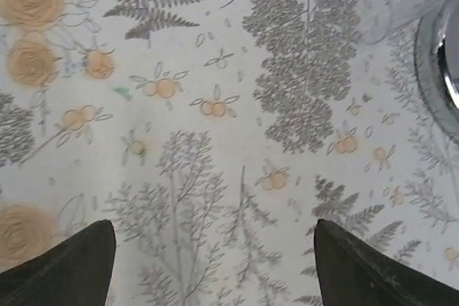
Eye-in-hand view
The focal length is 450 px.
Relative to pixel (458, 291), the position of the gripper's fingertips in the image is higher.
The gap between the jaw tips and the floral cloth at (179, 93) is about 15.8 cm.
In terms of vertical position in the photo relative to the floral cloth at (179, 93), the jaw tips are further down.
